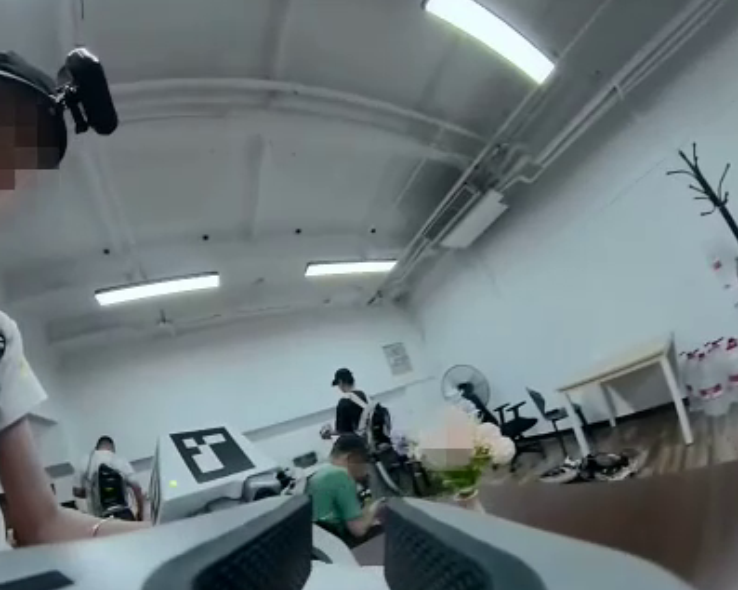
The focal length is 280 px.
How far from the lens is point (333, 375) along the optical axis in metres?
3.804

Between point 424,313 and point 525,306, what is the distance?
1.773 m

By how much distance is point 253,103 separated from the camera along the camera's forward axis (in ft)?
6.287

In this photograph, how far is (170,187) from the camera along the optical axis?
2125 mm

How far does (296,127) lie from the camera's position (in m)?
2.081

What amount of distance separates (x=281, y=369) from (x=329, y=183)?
2.380 m

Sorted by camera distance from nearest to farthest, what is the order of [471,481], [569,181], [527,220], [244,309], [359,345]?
[471,481] → [569,181] → [527,220] → [244,309] → [359,345]

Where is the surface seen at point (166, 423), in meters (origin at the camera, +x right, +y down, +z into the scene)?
(-2.473, 1.462, 2.679)

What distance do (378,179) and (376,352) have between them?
245.7cm

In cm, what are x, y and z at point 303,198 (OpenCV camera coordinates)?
(-64.9, -100.4, 285.5)

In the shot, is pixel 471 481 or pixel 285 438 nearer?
pixel 471 481

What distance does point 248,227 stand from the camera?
2858mm

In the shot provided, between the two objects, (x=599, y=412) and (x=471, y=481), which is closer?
(x=471, y=481)

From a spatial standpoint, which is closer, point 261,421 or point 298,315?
point 261,421

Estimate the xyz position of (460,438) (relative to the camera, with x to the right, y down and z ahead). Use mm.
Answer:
(141, 209, 376)

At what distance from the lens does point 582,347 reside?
2568mm

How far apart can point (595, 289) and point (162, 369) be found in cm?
502.1

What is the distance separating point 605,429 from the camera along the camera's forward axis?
221.7cm

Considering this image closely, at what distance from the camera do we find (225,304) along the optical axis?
139.05 inches

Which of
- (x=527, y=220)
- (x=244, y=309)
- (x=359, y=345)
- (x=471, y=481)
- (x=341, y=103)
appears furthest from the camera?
(x=359, y=345)

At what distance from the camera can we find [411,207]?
351.2 cm

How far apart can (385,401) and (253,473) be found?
13.127 ft

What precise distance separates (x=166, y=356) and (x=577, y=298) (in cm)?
487.3
